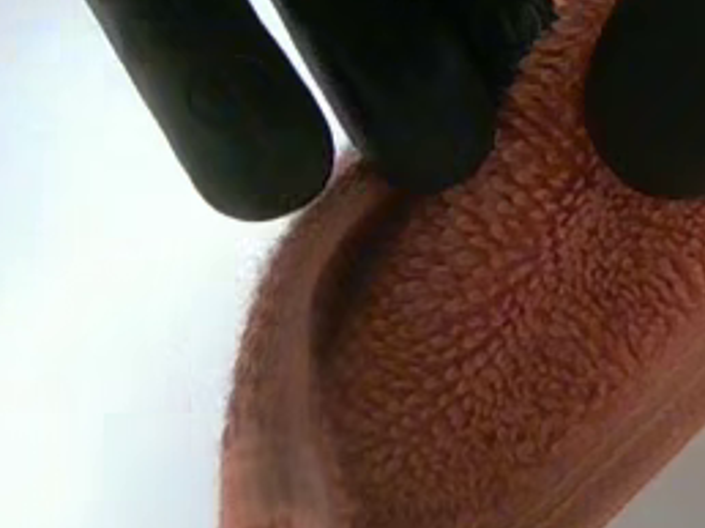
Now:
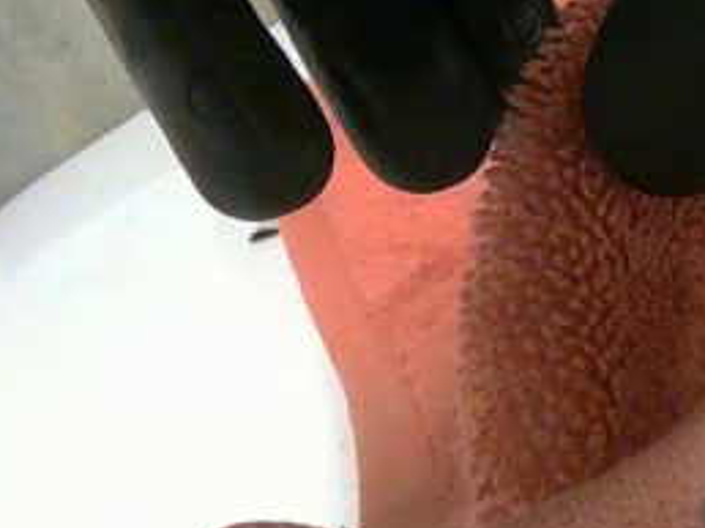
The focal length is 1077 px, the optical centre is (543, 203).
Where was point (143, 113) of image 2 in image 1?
out of view
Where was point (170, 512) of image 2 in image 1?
[82, 380]
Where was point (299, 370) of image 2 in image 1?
[164, 259]
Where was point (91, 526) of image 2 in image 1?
[12, 400]
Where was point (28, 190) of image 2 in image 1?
out of view
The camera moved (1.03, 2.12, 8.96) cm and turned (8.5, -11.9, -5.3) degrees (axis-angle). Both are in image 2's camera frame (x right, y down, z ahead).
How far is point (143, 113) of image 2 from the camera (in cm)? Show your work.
Match in image 1: out of view, so can't triangulate
Estimated depth ≈ 63.4 cm
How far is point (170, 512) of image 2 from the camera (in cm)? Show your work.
Match in image 1: (82, 380)
Lens distortion: small
Corrected for the turn = (82, 380) rotated by (-8.5, 11.9, 5.3) degrees = (297, 500)
Disparity in x = 297 − 170 = 127 px
Pixels from centre = 297 − 543 = -246 px
Depth = (focal length × move right − pixels from centre × move ahead) ÷ disparity = (1077 × 1.03 − (-246) × 8.96) ÷ 127 = (1109.31 − (-2204.16)) ÷ 127 = 3313.47 ÷ 127 = 26.1 cm
